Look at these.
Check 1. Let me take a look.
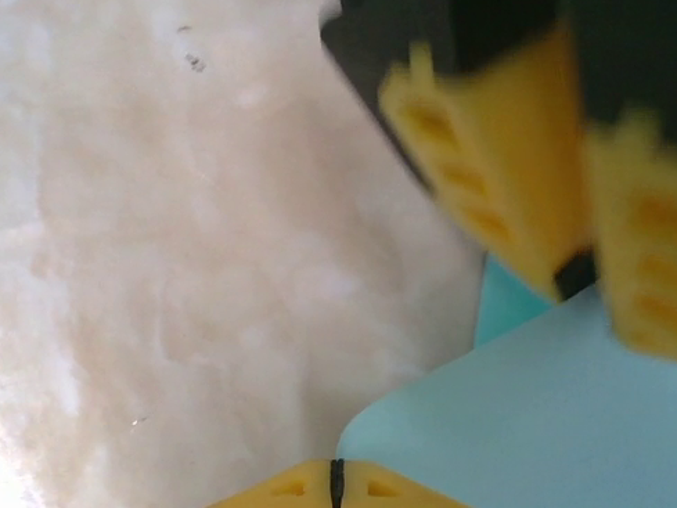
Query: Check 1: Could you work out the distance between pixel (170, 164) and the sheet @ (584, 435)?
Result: 136 mm.
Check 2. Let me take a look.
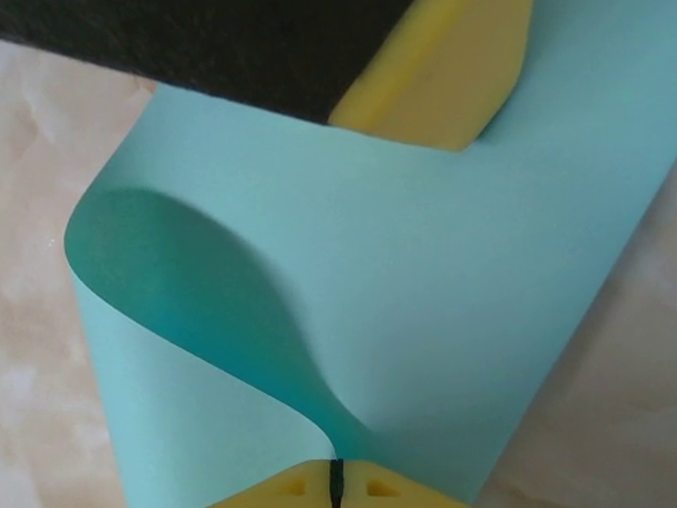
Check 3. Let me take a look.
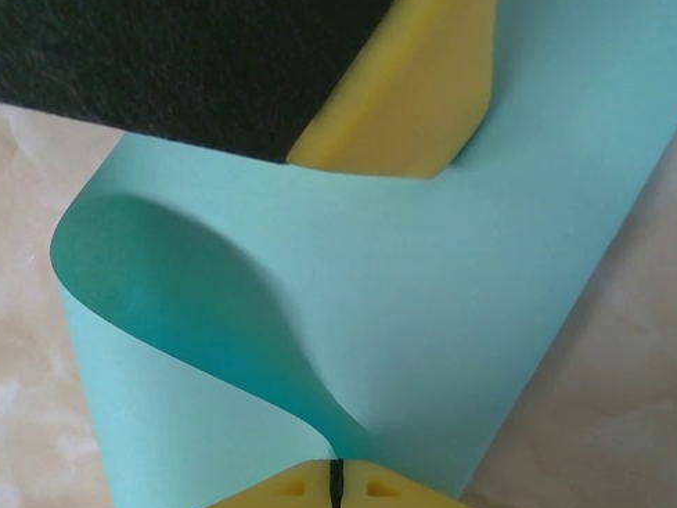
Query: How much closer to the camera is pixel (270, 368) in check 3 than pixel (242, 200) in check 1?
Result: 41 mm.
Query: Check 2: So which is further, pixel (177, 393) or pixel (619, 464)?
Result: Pixel (177, 393).
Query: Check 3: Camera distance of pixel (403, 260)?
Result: 96 mm.
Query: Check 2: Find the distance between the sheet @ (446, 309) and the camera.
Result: 93 mm.
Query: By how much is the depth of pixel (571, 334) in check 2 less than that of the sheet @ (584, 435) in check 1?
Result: 63 mm.
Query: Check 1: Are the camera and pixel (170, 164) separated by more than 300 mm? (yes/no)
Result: No.
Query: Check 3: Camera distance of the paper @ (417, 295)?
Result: 95 mm.
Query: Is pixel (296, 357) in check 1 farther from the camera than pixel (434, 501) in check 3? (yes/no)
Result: Yes.
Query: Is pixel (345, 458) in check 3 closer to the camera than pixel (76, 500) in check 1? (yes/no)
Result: Yes.
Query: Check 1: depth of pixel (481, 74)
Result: 64 mm.
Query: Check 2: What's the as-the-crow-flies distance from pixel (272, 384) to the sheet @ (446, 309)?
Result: 36 mm.
